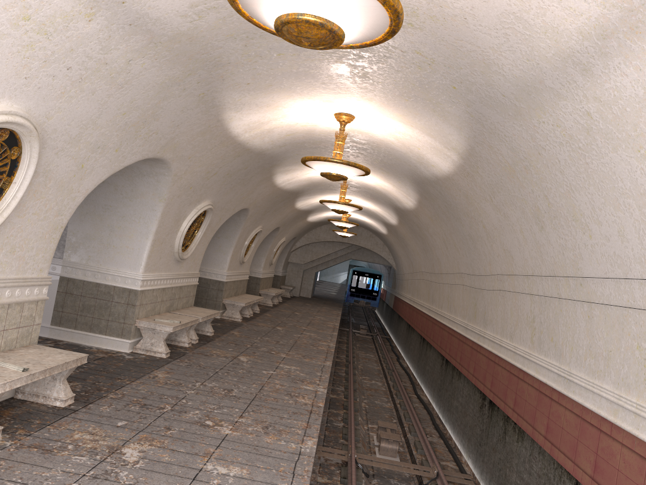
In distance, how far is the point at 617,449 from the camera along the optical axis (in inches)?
182

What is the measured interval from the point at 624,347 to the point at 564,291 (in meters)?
1.31

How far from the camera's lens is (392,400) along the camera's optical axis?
14.0 meters

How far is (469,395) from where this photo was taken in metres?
10.1

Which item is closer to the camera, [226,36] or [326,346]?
[226,36]

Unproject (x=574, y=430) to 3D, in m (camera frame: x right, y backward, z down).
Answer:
(2.45, -5.46, 1.83)

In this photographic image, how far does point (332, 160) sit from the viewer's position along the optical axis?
7480 millimetres

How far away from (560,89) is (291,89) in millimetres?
3571

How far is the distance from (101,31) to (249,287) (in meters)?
16.7

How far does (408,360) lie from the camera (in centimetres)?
1923

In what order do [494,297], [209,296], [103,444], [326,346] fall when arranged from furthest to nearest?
[209,296], [326,346], [494,297], [103,444]

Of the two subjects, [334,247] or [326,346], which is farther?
[334,247]

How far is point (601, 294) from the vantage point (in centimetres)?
508

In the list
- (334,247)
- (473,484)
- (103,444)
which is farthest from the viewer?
(334,247)

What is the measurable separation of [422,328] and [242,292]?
5.61m

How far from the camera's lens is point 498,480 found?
7.77 meters

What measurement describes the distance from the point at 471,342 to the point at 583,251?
526 centimetres

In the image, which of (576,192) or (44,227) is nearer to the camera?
(576,192)

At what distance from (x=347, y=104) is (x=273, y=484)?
4816 mm

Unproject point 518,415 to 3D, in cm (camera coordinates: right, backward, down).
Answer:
(248, -709, 219)

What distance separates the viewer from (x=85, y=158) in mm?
5710

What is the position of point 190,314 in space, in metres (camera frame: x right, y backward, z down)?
(-2.48, -10.48, 1.35)

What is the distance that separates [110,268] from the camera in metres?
8.72
